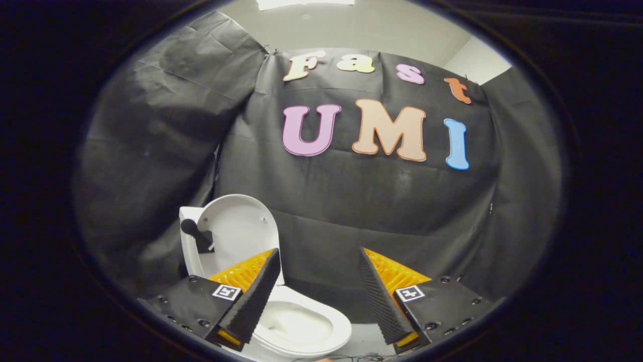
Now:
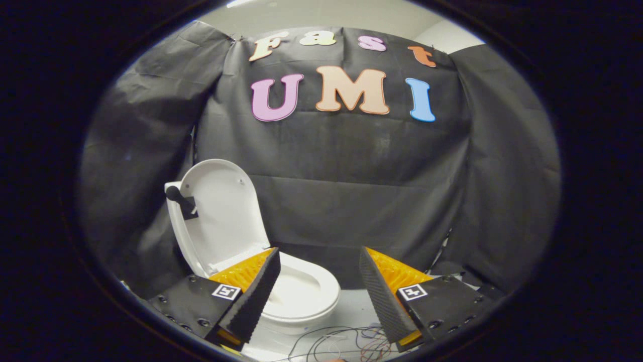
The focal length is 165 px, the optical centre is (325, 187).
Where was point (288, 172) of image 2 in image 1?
[313, 212]
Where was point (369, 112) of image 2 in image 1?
[406, 159]
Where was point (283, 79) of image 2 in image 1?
[319, 109]
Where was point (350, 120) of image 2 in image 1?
[386, 165]
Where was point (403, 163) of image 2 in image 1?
[431, 213]
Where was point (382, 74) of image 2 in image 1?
[421, 114]
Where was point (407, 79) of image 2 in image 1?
[445, 120]
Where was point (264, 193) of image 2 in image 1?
[286, 231]
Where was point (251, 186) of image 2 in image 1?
[274, 225]
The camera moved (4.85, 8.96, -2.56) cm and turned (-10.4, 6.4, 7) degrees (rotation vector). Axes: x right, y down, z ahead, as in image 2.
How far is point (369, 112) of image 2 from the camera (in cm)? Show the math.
In image 1: (406, 159)
Lens distortion: too large to triangulate
Depth by eye: about 65.7 cm
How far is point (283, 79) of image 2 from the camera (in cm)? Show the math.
In image 1: (319, 109)
Lens distortion: too large to triangulate
Depth by eye: about 64.9 cm
